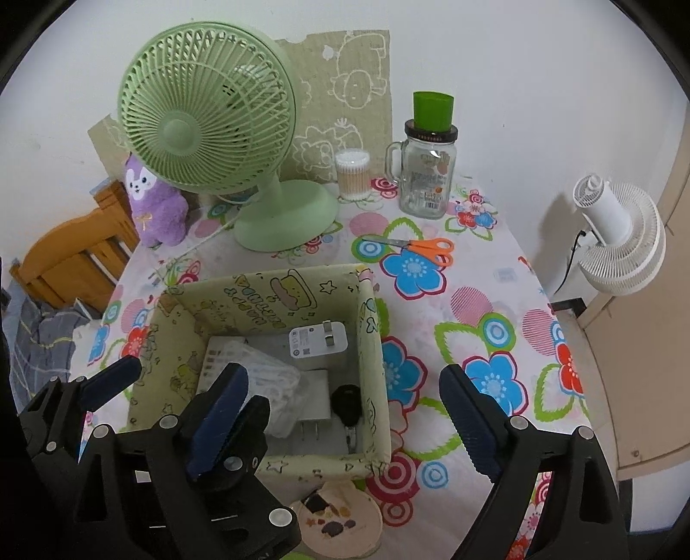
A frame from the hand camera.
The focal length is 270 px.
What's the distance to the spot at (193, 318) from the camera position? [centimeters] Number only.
25.1
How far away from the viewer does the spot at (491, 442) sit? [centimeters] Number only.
6.3
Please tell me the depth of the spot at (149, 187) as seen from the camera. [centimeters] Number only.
34.5
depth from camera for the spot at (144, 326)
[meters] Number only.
0.323
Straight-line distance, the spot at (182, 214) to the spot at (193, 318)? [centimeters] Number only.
26.5
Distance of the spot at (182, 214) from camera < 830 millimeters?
Yes.
